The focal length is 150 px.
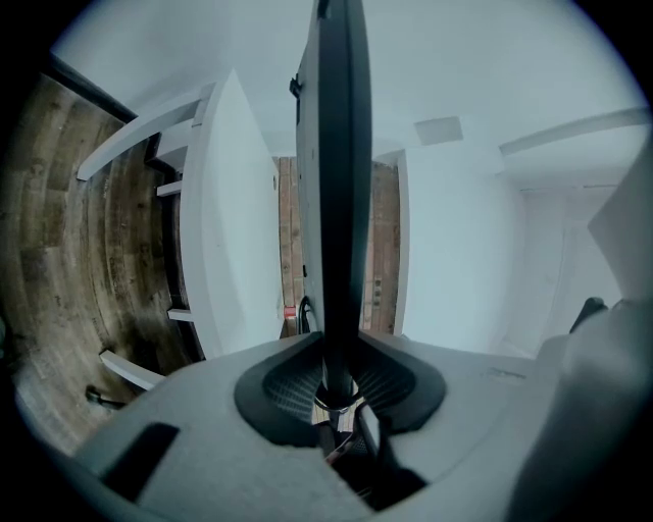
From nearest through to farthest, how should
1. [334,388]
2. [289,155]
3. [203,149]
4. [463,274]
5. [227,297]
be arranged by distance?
1. [334,388]
2. [203,149]
3. [227,297]
4. [289,155]
5. [463,274]

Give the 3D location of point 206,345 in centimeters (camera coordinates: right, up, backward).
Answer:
(-22.4, -15.7, -21.7)

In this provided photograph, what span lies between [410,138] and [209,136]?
91.6 centimetres

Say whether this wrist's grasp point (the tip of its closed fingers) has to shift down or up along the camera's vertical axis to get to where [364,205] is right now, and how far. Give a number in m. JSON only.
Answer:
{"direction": "up", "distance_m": 0.075}

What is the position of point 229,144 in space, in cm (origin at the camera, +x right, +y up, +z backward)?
(-20.9, 24.2, -24.3)

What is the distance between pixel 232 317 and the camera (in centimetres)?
27.8

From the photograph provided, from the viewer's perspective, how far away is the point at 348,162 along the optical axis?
0.175 feet

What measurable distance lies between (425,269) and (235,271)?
0.92 m

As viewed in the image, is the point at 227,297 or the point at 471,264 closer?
the point at 227,297

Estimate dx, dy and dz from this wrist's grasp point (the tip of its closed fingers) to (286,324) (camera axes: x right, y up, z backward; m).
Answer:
(-0.260, -0.329, -0.737)

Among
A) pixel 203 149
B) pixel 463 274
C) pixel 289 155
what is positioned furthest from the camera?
pixel 463 274

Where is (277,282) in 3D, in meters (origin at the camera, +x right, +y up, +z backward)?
(-0.253, -0.112, -0.721)

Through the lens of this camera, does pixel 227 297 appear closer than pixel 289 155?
Yes

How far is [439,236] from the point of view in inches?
31.26

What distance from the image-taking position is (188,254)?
198mm

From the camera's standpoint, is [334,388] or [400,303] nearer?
[334,388]

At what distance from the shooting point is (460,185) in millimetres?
763

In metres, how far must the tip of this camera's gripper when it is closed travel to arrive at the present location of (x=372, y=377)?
0.04

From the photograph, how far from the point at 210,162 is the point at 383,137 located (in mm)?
790

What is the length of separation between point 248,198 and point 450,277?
3.799ft

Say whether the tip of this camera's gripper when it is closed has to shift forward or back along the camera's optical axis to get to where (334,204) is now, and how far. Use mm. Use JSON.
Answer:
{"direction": "back", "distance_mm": 51}

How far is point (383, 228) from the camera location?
0.90m

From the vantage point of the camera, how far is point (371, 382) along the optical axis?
81mm

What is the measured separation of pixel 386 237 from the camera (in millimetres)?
913

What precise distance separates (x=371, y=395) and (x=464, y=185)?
1260 mm

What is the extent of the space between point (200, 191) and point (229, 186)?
0.10 meters

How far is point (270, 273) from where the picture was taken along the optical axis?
62.2cm
